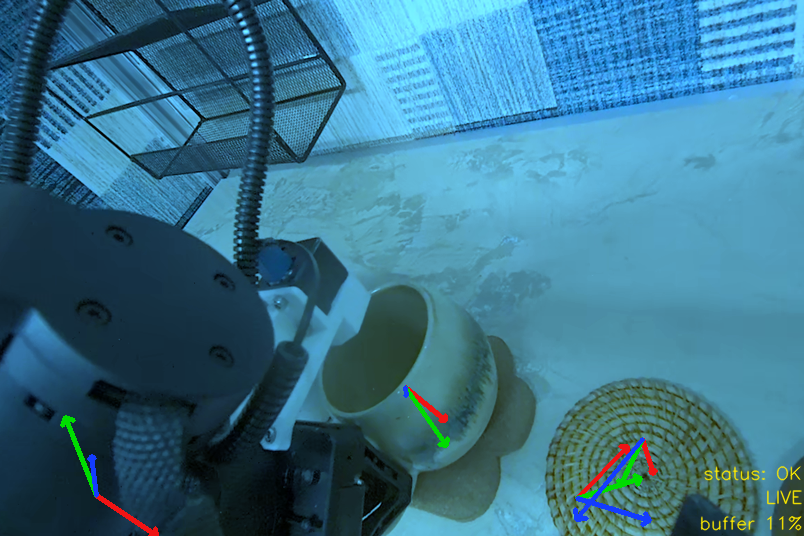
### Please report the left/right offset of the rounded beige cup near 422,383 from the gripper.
My estimate is 9 millimetres to the left.

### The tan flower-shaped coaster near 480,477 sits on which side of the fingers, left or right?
Right, as far as I can tell.

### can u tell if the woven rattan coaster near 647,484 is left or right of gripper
Right, I think.

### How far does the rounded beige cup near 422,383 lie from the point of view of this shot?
Roughly 239 millimetres from the viewpoint.

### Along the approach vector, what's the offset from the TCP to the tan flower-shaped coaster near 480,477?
Roughly 146 millimetres ahead of the tips.

